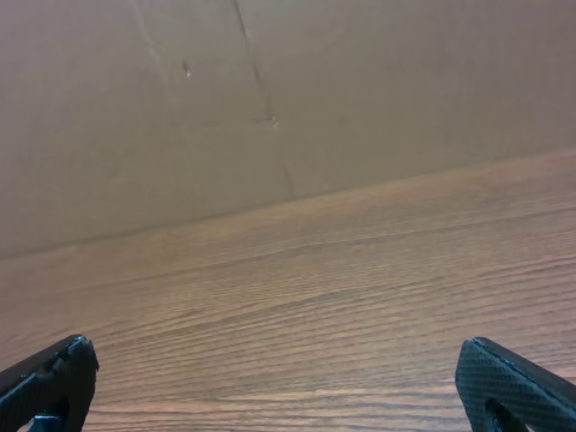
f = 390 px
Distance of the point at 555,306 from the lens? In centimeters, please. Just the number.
31.8
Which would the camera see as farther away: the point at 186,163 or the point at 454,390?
point at 186,163
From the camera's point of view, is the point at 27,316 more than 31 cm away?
Yes
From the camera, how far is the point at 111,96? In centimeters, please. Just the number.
59.9
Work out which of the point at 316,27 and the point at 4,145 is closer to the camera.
point at 316,27
